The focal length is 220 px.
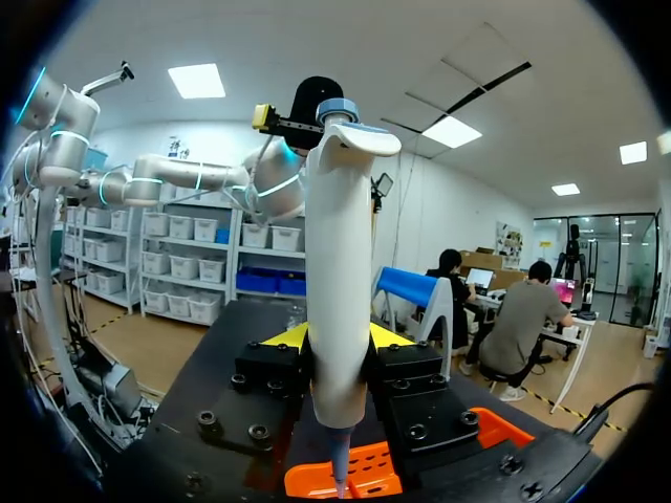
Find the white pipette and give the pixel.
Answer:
[341, 284]

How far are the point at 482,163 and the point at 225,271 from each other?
4.010m

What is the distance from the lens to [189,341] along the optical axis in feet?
5.396

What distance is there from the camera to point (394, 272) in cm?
61.2

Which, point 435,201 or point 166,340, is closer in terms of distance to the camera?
point 166,340

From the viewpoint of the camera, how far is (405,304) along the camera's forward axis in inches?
120.87

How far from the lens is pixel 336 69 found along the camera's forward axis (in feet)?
5.061

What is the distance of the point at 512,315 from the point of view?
105.3 centimetres

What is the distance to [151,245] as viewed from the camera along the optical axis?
82.44 inches

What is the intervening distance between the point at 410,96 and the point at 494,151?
5.368 feet

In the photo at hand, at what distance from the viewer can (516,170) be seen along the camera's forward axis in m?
2.729

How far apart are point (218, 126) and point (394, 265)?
316.9cm

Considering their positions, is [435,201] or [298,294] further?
[435,201]

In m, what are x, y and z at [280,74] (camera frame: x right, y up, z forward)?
(-0.577, 1.644, 1.620)

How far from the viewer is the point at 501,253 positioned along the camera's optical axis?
3721 mm

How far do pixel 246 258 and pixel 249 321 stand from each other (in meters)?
1.970

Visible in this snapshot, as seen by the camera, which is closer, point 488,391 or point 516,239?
point 488,391

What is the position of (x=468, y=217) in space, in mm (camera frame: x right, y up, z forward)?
(2270, 487, 3444)
